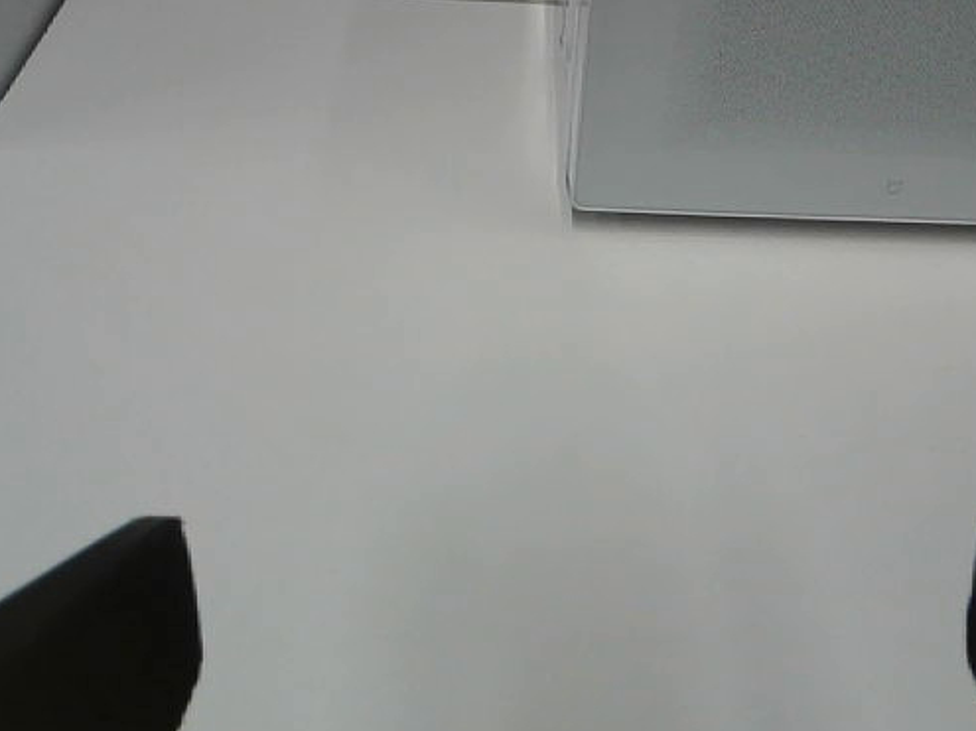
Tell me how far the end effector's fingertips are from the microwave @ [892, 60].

about 37.5 centimeters

